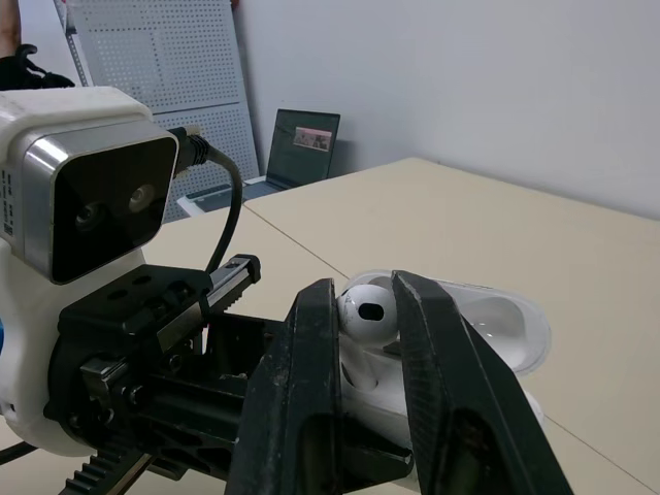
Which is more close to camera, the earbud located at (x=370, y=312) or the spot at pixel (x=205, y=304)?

I'd say the earbud located at (x=370, y=312).

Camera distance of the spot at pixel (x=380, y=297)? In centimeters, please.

Maybe 9.5 centimeters.

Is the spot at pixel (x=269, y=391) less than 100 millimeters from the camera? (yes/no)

Yes

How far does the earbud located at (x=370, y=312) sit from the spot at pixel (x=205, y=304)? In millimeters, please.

I get 70 millimeters.

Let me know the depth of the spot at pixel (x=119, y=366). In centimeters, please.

10.7 centimeters, roughly.

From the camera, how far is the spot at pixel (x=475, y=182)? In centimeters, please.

Estimated at 69.7 centimeters.

